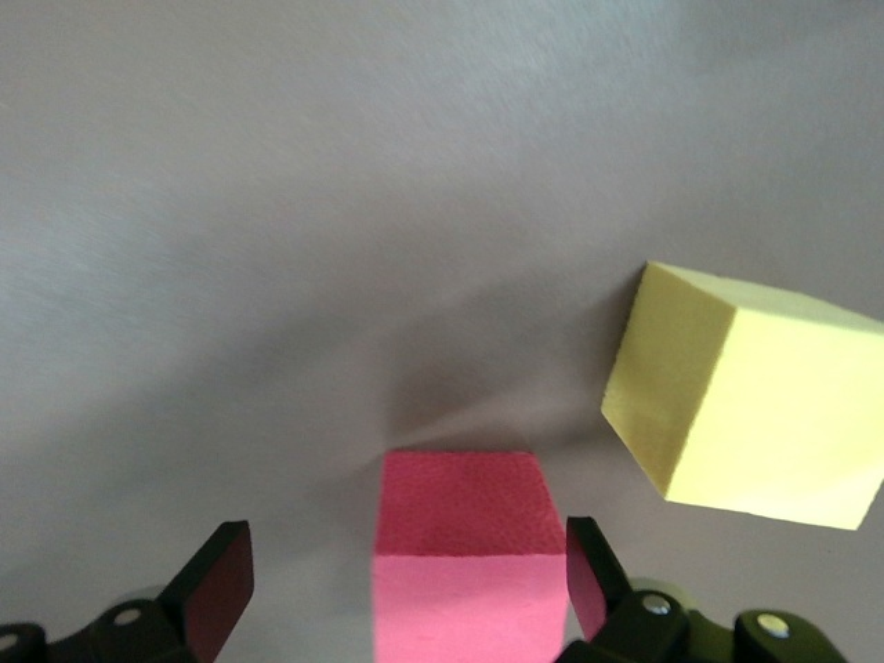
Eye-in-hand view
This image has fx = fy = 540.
Query: Suppose someone pokes the yellow block at (743, 394) so it slides left in the picture; does it go away from the centre or toward the centre of the frame?
Result: toward the centre
Query: If this photo were rotated 90 degrees counterclockwise, would the yellow block at (743, 394) end up below or above the pink block at (467, 569)?
Result: above
Query: Treating the image as a 2D array with row 0 at the bottom, is the pink block at (467, 569) in a lower-numbered row than the yellow block at (743, 394)?
Result: yes
